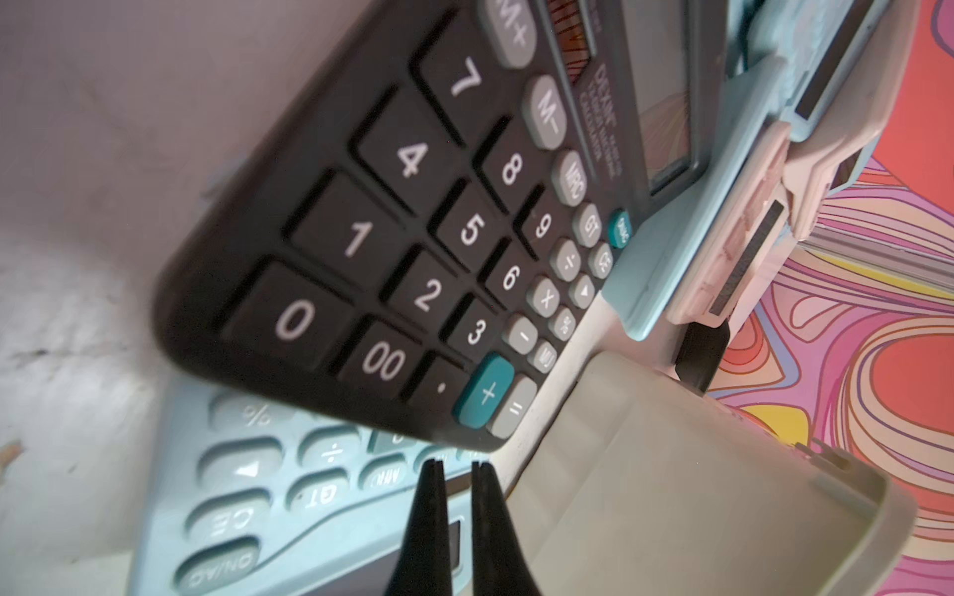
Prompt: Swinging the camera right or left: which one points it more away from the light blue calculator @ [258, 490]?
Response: right

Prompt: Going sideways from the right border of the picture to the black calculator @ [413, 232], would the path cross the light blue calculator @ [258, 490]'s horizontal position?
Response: no

